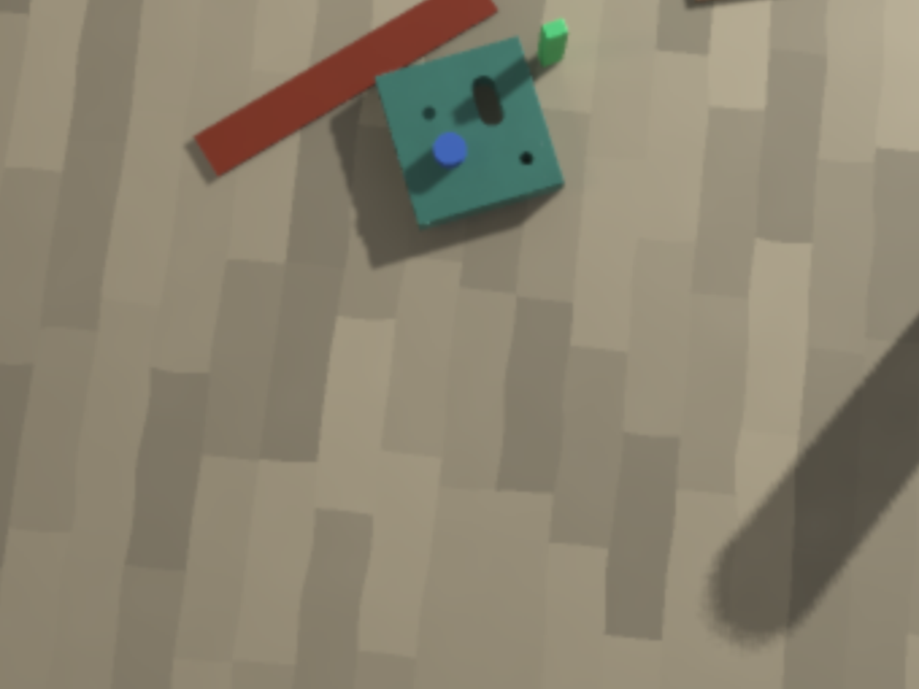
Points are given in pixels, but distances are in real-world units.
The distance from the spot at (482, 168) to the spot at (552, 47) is 0.085 m.
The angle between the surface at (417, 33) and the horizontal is 0 deg.
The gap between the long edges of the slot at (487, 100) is 0.015 m.
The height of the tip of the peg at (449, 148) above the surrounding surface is 0.012 m.
